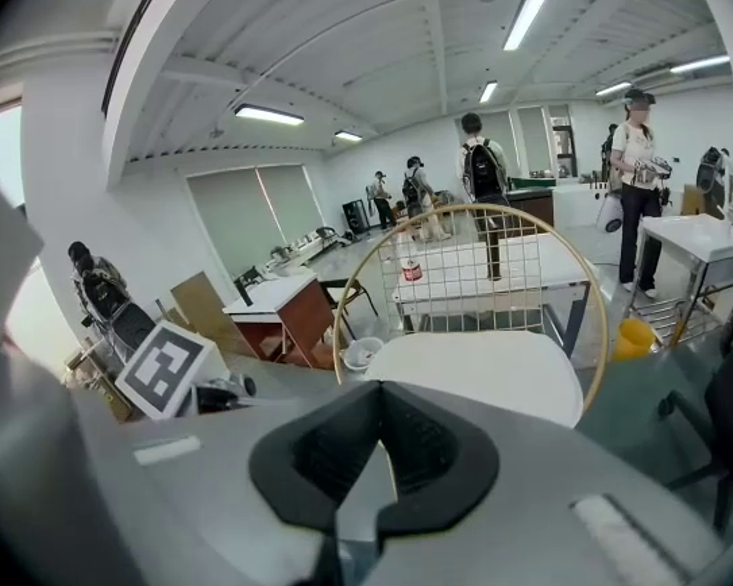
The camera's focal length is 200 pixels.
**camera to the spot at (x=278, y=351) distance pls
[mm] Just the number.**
1579

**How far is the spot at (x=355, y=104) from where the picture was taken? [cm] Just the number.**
278.8

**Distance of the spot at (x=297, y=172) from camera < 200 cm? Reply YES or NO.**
NO

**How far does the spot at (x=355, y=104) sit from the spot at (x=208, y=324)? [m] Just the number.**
4.327

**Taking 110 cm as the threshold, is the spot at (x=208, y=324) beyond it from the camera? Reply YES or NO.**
YES

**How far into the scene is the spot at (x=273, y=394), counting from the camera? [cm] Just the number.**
108.7

